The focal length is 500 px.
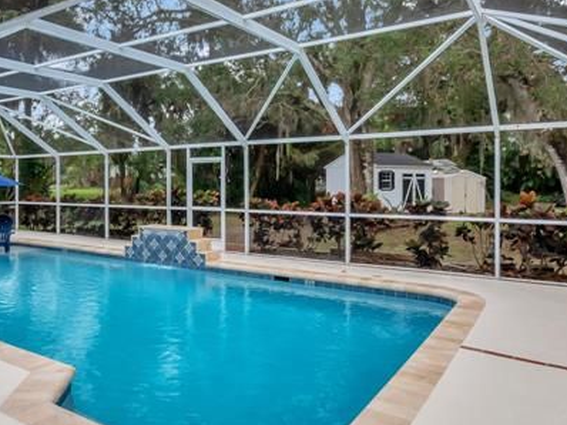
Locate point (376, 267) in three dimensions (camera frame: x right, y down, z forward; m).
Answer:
(1.69, 1.02, 10.54)

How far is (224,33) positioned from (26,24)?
9.46ft

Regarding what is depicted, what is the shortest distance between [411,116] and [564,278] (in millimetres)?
5191

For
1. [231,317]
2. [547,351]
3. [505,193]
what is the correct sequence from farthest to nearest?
[505,193] → [231,317] → [547,351]

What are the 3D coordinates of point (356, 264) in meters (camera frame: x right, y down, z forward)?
(1.37, 1.01, 10.86)

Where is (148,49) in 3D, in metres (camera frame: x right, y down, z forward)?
(-2.18, -2.65, 7.75)

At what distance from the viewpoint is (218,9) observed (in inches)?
241

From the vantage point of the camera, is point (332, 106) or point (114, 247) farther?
point (114, 247)

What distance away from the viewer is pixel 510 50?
9241 millimetres

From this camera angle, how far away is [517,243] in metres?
9.92

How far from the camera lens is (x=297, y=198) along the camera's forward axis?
565 inches

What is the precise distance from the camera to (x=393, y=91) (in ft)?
29.7

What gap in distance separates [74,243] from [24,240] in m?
1.78

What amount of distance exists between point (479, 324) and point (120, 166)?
10349mm

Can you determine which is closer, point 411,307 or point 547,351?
point 547,351

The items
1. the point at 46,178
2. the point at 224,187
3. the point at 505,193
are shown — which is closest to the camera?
the point at 224,187

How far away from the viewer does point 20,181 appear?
15395 millimetres

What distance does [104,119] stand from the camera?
11.8m

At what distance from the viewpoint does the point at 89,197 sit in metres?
14.6

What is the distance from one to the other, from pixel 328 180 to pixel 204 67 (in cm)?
876

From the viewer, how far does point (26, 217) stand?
15531 millimetres

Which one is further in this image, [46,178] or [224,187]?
[46,178]

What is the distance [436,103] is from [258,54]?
16.9ft
